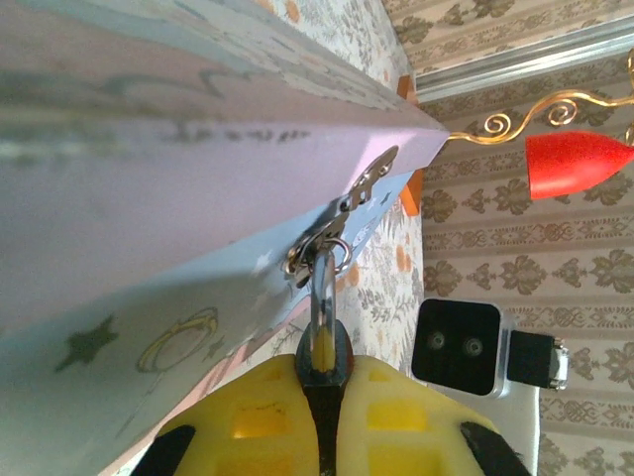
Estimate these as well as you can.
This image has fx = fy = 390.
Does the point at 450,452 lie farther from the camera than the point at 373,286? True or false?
False.
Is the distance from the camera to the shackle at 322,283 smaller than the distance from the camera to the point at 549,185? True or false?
True.
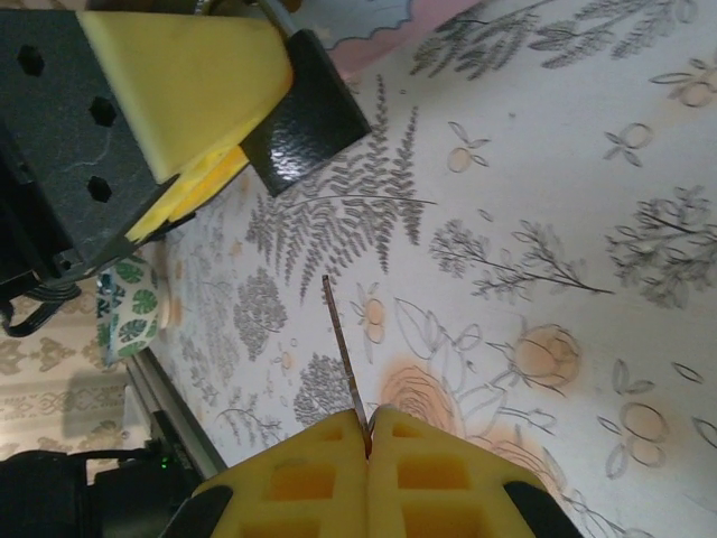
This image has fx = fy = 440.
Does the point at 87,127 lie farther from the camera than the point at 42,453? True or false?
False.
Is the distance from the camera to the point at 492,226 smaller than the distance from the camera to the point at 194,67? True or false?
False.
